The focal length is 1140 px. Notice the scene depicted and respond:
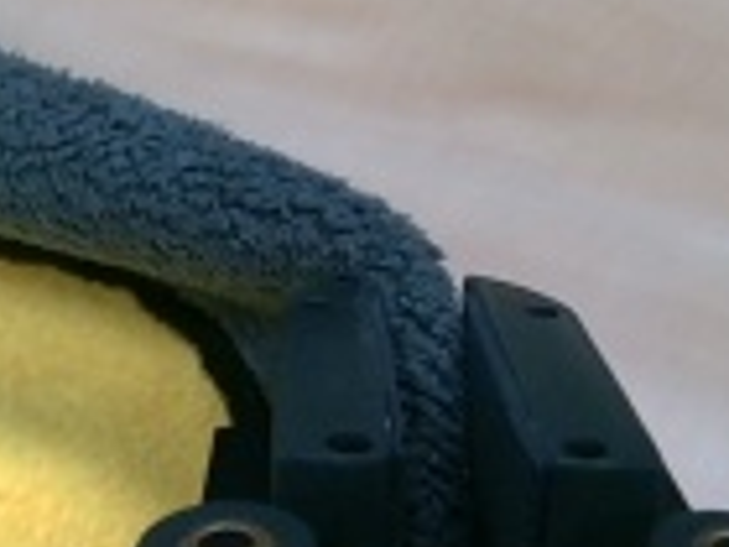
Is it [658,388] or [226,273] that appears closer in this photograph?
[226,273]

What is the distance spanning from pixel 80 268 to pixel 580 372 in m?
0.077

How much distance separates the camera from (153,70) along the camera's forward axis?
0.643 ft

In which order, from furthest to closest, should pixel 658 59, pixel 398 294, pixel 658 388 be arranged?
1. pixel 658 59
2. pixel 658 388
3. pixel 398 294

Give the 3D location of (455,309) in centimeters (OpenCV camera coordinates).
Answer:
(0.8, 0.3, 10.2)

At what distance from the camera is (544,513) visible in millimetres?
75

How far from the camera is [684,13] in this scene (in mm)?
214

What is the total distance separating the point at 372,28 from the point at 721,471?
99mm

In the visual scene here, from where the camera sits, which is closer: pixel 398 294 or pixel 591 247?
pixel 398 294

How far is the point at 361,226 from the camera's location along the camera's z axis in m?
0.102

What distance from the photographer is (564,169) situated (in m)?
0.188

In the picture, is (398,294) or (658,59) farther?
(658,59)

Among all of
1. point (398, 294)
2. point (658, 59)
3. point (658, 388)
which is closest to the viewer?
point (398, 294)

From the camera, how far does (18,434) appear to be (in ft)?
0.397

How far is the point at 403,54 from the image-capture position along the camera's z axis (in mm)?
202

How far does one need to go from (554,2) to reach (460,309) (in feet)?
0.414

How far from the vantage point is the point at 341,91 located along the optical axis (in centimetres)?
19.5

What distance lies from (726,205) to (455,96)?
48 mm

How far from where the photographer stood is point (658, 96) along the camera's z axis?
0.200 meters

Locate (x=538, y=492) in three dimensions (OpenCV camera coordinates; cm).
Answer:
(1.2, 1.5, 7.5)

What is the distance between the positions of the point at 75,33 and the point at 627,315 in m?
0.106

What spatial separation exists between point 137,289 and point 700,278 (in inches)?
3.44

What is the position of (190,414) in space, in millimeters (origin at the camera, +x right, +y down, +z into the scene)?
(-20, 16, 130)
